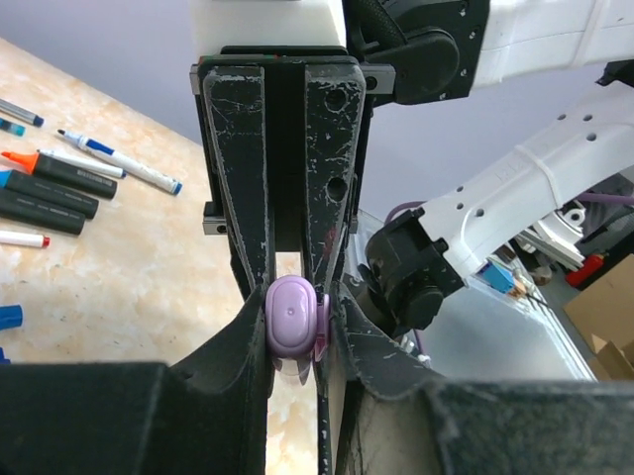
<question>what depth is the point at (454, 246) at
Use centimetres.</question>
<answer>38.1 cm.</answer>
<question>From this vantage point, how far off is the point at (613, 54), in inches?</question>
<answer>11.3 in.</answer>
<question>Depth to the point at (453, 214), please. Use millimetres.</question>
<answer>389 mm.</answer>
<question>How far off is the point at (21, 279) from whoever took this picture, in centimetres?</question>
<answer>30.8 cm.</answer>
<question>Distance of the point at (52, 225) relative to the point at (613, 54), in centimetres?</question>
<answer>43.8 cm.</answer>
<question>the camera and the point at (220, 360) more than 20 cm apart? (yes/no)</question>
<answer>No.</answer>
